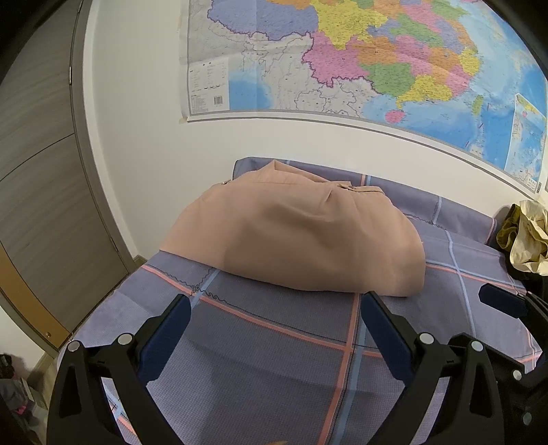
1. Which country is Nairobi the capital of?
Nairobi is the capital of Kenya.
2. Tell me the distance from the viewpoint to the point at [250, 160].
Maybe 46.1 centimetres.
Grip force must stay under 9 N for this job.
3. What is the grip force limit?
The grip force limit is 9 N.
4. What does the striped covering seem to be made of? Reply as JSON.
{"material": "woven fabric"}
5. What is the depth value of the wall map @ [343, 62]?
The depth is 27.2 centimetres.
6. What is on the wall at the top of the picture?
It is a colourful map.
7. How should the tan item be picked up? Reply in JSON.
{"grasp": "pinch a raised fold", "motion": "lift slowly so it does not snag"}
